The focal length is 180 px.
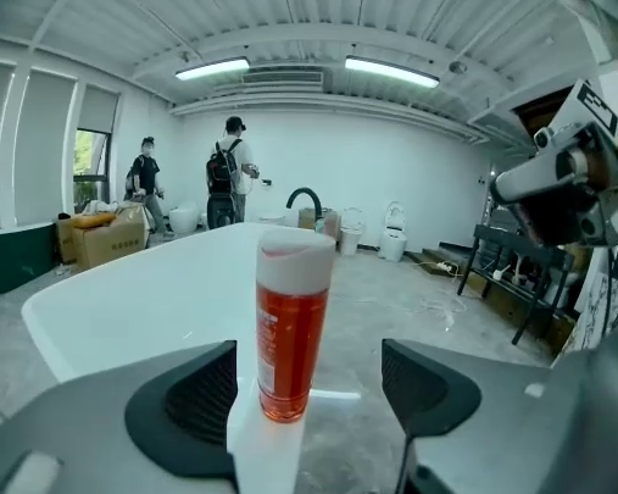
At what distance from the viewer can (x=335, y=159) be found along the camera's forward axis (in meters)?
3.101

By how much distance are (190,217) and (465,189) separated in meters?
5.360

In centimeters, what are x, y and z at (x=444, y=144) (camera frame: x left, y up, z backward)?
(-256.4, 198.8, -282.5)

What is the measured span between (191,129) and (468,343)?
5.282 meters

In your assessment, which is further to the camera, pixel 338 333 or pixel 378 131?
pixel 378 131

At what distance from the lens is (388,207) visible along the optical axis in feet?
10.451

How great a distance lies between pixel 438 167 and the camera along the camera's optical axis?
2.938 metres

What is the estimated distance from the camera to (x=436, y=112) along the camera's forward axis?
8.352 ft

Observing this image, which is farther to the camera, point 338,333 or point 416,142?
point 416,142

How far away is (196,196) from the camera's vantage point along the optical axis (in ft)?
11.355

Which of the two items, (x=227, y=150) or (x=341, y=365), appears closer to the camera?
(x=341, y=365)

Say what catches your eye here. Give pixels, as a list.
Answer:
- bottle [288, 326]

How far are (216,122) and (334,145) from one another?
237.9 centimetres

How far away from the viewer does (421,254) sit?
3184 mm

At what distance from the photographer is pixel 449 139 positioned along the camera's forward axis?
2791 mm

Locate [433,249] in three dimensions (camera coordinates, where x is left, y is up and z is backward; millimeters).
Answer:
(-2473, -24, -3269)

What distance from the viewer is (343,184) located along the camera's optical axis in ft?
10.468

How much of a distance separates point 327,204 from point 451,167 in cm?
255.6
